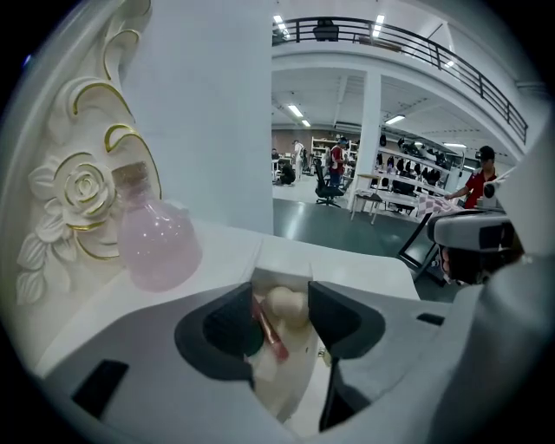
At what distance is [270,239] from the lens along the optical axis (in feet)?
0.97

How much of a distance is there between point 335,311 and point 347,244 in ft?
5.12

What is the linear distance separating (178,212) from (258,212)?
400 mm

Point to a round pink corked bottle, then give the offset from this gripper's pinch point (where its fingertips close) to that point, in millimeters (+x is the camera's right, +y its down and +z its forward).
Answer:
[158, 244], offset (-107, -33, -26)

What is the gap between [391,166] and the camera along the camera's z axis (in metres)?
1.97

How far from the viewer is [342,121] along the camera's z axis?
347.6 cm

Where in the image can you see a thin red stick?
[270,334]

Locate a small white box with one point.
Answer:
(283, 265)

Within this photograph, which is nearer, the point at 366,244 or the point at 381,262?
the point at 381,262

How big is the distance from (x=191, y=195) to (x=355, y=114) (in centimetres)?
484.5

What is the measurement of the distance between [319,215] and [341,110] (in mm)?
3480

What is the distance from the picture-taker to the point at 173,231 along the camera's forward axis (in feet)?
0.31

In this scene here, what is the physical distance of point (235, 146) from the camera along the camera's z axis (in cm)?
30.5

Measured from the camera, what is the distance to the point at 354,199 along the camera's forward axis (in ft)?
6.33

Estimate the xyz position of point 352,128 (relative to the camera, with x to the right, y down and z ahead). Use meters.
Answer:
(2.408, -2.976, 3.468)

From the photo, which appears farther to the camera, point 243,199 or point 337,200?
point 337,200

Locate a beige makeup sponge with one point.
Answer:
(288, 305)

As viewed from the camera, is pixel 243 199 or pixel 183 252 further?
pixel 243 199

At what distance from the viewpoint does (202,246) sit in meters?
0.14

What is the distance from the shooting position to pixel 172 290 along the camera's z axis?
0.291 feet

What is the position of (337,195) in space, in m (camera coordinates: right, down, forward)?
(1.265, -0.510, 2.668)
